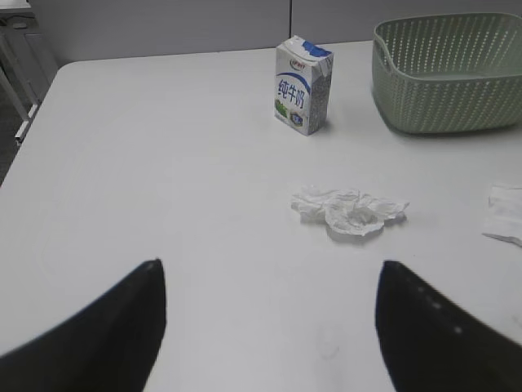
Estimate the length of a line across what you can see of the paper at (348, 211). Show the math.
True size: about 11.5 cm
Edge pixels: (291, 205), (399, 217)
Size in pixels = sqrt((399 - 291)^2 + (217 - 205)^2) = 109 px
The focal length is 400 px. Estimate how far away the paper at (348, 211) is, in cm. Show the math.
Distance from the camera = focal length * true size / size in pixels = 400 * 11.5 / 109 = 42.2 cm
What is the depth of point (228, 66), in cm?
65.8
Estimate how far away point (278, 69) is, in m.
0.513
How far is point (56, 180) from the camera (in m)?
0.491
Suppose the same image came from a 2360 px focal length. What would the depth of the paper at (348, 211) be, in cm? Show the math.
Distance from the camera = focal length * true size / size in pixels = 2360 * 11.5 / 109 = 249.0 cm
